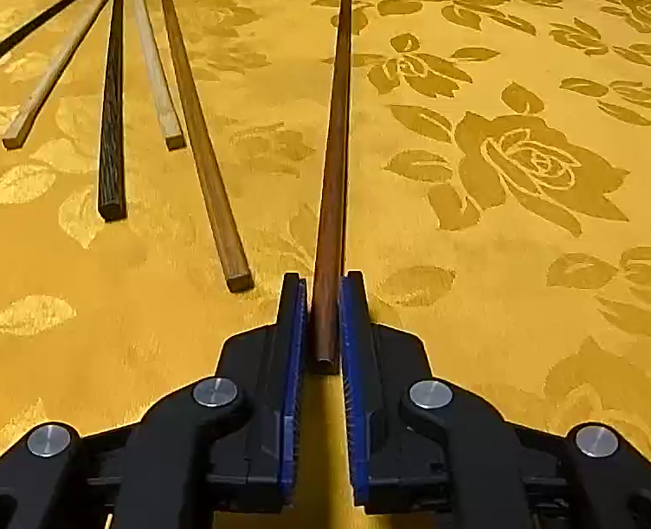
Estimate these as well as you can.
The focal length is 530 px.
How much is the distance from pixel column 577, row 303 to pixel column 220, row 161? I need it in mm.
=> My estimate is 121 millimeters.
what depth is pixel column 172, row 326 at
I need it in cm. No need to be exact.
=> Roughly 13 centimeters.
